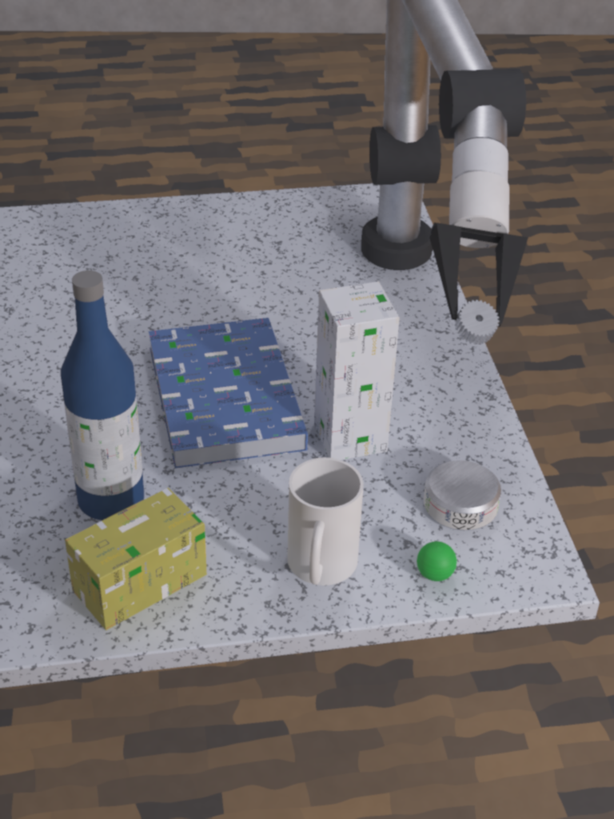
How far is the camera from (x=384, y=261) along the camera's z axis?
1.78 metres

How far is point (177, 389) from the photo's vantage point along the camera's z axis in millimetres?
1532

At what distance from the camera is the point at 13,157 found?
352.3 centimetres

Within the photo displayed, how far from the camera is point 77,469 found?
4.481 feet

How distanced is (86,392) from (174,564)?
0.20m

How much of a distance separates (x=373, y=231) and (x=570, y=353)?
1230 mm

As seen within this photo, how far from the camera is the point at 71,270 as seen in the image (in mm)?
1767

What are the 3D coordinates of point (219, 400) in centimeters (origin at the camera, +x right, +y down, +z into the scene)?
(-10.6, -1.1, 151.9)

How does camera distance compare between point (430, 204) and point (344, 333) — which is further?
point (430, 204)

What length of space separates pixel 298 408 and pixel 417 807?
0.83 m

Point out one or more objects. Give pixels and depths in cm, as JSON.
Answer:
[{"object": "ball", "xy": [436, 561], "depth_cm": 131.6}, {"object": "bottle", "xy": [101, 409], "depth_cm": 129.3}]

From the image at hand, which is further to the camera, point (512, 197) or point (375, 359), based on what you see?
point (512, 197)

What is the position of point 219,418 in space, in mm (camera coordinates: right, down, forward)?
(-104, 11, 1493)

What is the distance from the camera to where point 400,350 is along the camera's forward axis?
1.65 m

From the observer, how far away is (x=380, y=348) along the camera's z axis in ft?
4.55

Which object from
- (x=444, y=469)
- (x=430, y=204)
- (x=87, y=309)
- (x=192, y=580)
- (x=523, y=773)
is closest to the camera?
(x=87, y=309)

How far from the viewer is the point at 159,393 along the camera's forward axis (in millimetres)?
1568

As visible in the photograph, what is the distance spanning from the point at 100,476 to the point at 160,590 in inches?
5.71
